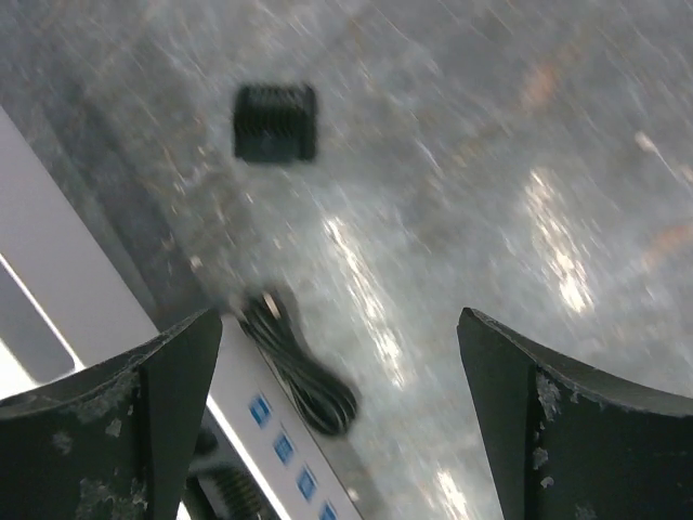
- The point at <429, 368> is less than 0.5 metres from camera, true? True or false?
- true
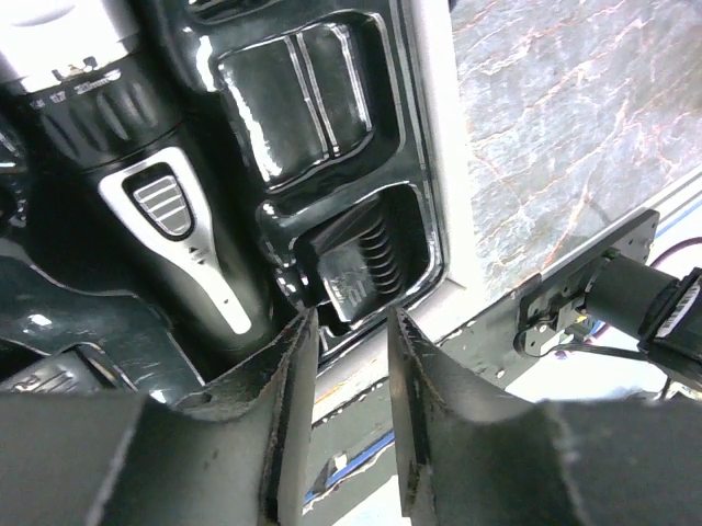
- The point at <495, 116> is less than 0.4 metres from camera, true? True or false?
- true
